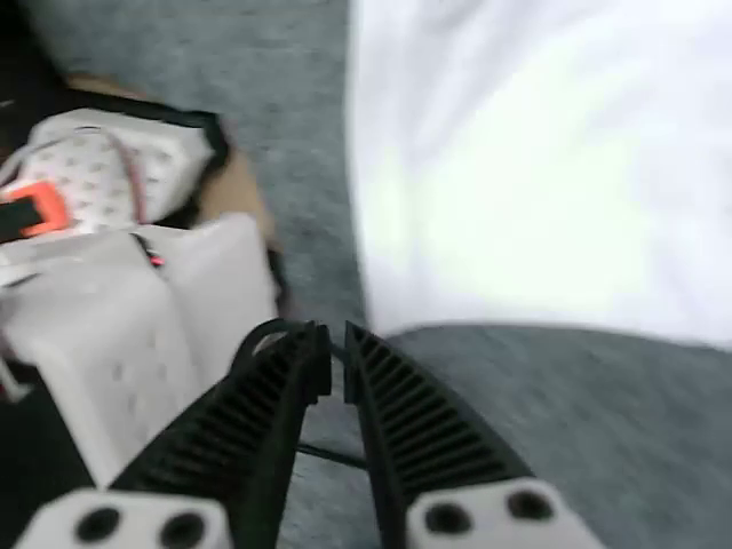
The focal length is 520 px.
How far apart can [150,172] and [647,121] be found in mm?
147

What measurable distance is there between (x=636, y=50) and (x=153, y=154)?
0.465ft

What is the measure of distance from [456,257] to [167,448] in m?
0.109

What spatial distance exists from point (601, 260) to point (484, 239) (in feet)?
0.114

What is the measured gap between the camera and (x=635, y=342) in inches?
6.62

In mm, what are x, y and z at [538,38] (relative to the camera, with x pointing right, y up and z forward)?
(46, 59, 134)

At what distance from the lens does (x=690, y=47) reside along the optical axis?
126mm

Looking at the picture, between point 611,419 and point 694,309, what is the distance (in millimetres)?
51

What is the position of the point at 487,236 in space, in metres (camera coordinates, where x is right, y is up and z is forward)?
(0.040, 0.010, 0.163)

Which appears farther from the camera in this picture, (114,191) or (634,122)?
(114,191)

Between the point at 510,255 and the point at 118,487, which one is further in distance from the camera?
the point at 510,255

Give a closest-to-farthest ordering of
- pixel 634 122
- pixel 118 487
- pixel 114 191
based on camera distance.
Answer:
pixel 118 487 → pixel 634 122 → pixel 114 191

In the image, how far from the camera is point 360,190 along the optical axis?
6.55 inches

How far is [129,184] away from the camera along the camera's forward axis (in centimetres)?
17.0

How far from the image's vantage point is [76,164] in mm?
175

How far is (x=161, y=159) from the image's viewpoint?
0.168 metres

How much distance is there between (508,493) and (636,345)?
0.114 m

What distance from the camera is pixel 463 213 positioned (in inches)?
6.37

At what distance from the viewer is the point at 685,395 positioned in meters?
0.173

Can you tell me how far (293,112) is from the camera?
160 millimetres

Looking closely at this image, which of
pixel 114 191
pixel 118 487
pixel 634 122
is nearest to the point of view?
pixel 118 487

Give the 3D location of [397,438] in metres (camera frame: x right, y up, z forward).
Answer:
(0.007, -0.031, 0.093)

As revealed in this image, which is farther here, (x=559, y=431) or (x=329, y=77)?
(x=559, y=431)
